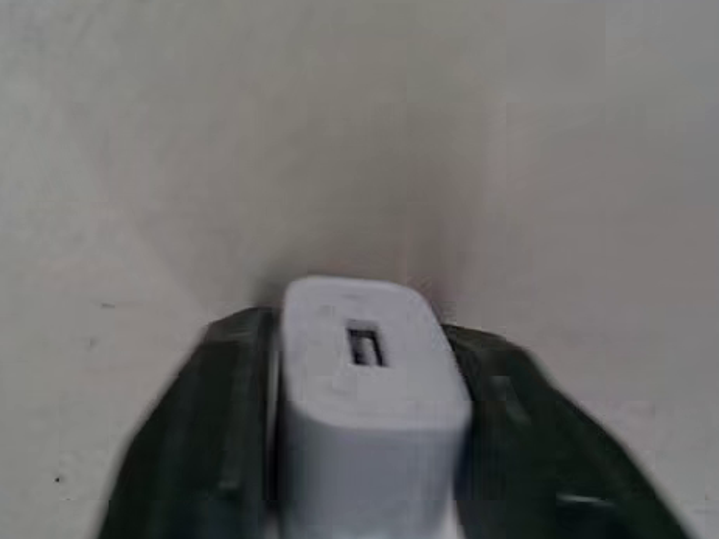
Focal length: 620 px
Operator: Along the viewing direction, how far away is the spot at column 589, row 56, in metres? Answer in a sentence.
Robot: From the lens, the spot at column 589, row 56 is about 0.086 m away.
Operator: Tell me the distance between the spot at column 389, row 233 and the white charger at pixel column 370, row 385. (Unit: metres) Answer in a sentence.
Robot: Between the spot at column 389, row 233 and the white charger at pixel column 370, row 385, the distance is 0.028 m.
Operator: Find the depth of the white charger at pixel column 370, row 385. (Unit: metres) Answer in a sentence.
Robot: The white charger at pixel column 370, row 385 has a depth from the camera of 0.078 m.
